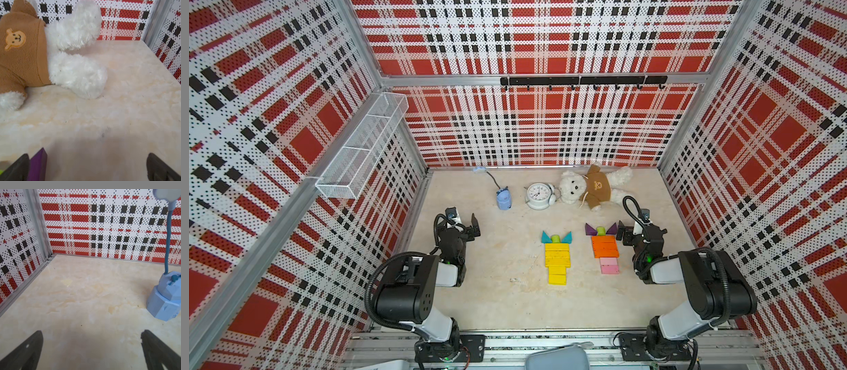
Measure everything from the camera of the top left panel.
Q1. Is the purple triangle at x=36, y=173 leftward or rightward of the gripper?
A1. left

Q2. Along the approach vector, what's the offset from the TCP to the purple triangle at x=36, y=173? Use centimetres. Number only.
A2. 1.5

